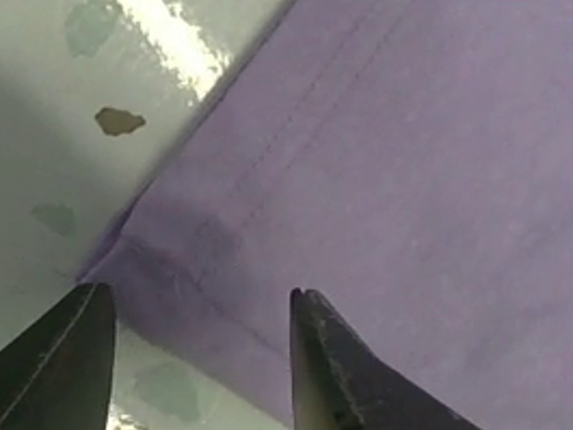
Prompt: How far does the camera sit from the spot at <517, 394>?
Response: It's about 20.7 cm away.

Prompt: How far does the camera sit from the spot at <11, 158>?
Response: It's about 14.6 cm away.

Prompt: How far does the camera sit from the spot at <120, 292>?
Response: It's about 16.1 cm away.

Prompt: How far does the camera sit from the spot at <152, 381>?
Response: It's about 16.9 cm away.

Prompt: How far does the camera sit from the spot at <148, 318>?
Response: It's about 16.5 cm away.

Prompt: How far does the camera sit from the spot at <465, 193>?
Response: It's about 18.5 cm away.

